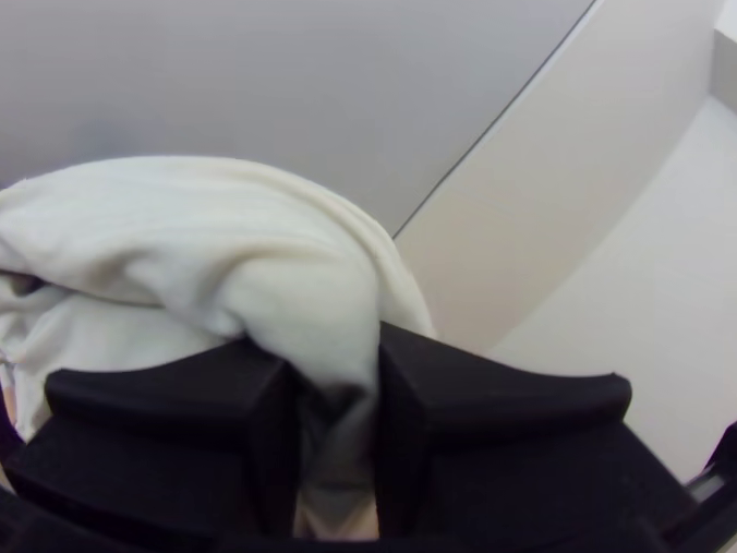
Point [273, 95] — depth? Give it in mm. A rough figure will do.
354mm
Camera-to-point [217, 24] range? Give it in mm. A rough figure will do.
269mm
What's the camera's distance to point [648, 199]? Give it in mm. A rough figure will do.
1092mm
What distance is there between point [426, 176] and point [568, 310]? Give it in mm. A rough figure will do.
1004mm
For this photo, is point [441, 184] or point [568, 310] closer to the camera?
Point [441, 184]
the camera and point [426, 176] less than 900mm apart?
Yep
Tell me how far into the scene point [388, 50] sits, measured from the camera. Give it in mm. A rough figure will do.
368mm
